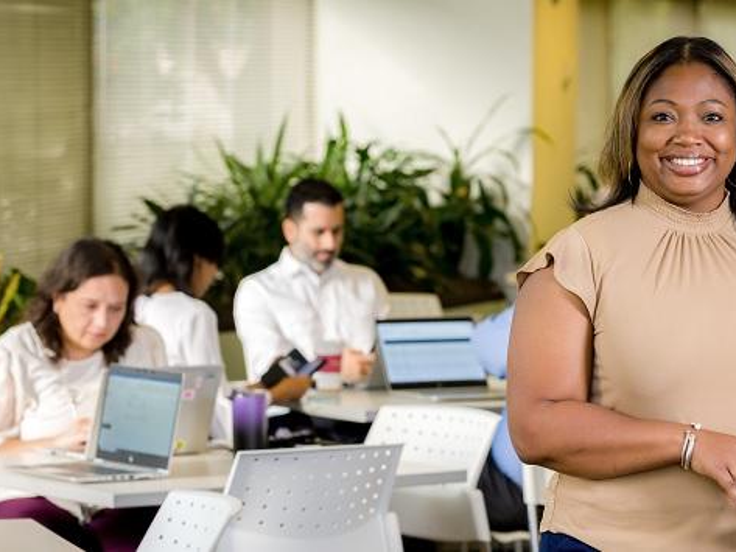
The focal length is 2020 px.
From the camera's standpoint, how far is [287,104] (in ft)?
35.1

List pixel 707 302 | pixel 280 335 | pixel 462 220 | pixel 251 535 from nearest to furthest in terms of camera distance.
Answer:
pixel 707 302 → pixel 251 535 → pixel 280 335 → pixel 462 220

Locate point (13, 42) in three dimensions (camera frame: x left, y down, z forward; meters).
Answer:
(1.46, -0.96, 8.37)

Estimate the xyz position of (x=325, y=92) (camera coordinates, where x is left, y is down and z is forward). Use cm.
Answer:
(23, -99, 1093)

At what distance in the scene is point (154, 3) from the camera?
31.0 ft

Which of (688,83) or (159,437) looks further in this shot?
(159,437)

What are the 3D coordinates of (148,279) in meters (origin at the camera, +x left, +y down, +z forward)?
(0.77, 0.01, 7.07)

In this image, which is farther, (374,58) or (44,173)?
(374,58)

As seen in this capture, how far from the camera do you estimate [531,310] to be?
2715 mm

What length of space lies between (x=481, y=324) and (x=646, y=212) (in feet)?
12.3

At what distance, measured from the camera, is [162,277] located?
279 inches

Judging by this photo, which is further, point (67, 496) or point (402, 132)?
point (402, 132)

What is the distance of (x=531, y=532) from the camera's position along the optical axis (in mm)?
5956

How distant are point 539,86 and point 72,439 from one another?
5846 mm

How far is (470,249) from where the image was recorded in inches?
427

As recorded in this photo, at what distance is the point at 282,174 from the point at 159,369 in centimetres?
483

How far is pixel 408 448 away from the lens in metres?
6.24

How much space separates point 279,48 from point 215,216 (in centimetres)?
140

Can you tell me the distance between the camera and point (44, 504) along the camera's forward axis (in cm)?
542

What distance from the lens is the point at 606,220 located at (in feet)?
9.11

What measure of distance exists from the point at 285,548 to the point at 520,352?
1.93 m

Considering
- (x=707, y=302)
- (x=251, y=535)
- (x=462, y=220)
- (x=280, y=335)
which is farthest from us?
(x=462, y=220)

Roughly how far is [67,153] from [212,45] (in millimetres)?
1353
